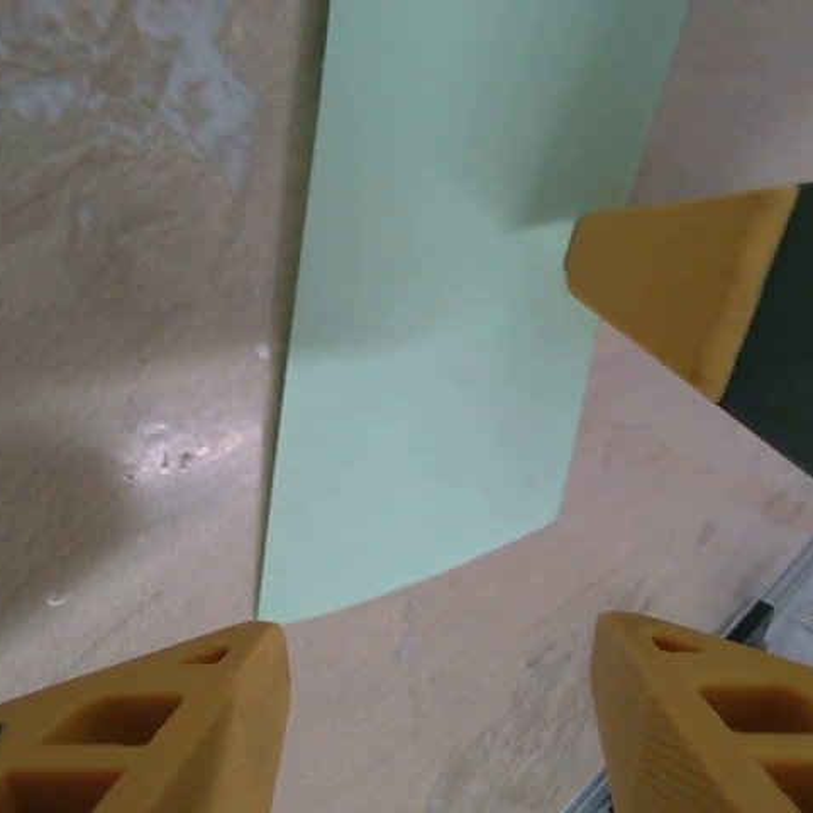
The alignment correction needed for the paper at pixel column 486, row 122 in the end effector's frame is 1.0 cm to the right and 6.5 cm up.
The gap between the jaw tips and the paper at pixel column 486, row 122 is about 9.2 cm.
